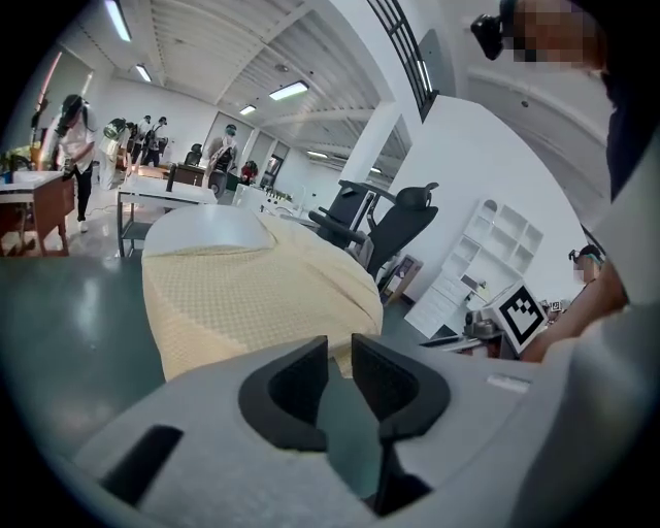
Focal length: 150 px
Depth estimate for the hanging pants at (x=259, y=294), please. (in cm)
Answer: 17.5 cm
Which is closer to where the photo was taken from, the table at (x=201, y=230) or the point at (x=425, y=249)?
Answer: The table at (x=201, y=230)
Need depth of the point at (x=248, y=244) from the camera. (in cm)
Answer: 25.9 cm
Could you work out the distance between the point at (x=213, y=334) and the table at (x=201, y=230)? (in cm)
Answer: 21.5 cm
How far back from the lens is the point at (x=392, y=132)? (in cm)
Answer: 213.7 cm
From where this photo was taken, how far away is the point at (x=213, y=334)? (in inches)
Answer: 4.3 in
